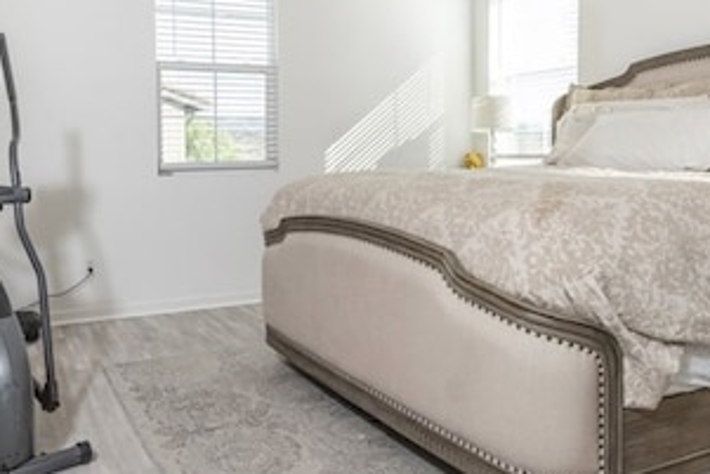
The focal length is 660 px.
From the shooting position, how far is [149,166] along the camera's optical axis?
3.98m

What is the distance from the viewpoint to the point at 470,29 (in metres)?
5.11

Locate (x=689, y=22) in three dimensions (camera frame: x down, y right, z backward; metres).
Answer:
(-1.17, 1.76, -3.69)

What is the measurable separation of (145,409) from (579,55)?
11.0 ft

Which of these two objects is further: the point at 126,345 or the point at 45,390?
the point at 126,345

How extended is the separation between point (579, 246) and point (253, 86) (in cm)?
313

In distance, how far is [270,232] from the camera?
3.00 meters

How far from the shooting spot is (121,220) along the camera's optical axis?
155 inches

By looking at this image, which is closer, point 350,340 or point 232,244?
point 350,340

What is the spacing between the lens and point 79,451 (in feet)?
6.94

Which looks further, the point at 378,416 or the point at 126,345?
the point at 126,345

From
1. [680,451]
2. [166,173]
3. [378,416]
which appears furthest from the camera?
[166,173]

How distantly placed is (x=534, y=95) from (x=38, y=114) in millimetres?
3274

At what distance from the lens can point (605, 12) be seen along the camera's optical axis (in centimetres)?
409

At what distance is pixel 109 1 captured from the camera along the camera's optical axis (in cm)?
373

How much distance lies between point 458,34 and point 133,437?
12.7 ft

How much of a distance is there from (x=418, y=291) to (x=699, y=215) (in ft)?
2.46

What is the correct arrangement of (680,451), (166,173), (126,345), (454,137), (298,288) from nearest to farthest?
(680,451) < (298,288) < (126,345) < (166,173) < (454,137)

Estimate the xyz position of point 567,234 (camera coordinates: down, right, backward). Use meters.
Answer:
(-0.01, 0.49, -1.66)

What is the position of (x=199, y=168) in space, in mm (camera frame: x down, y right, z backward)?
(-453, -1031, -4171)

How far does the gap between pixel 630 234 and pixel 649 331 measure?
0.76 ft

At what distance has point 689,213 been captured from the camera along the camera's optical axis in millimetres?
1792

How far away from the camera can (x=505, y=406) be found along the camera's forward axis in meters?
1.75
